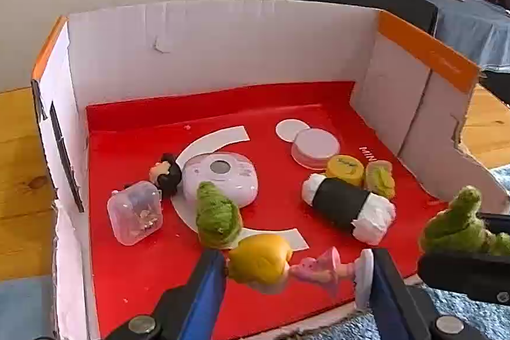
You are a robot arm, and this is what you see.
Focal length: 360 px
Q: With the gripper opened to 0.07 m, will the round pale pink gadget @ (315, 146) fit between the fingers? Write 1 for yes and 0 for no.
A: 1
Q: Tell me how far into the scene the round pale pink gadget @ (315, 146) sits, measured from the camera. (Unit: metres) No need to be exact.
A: The round pale pink gadget @ (315, 146) sits about 0.29 m away.
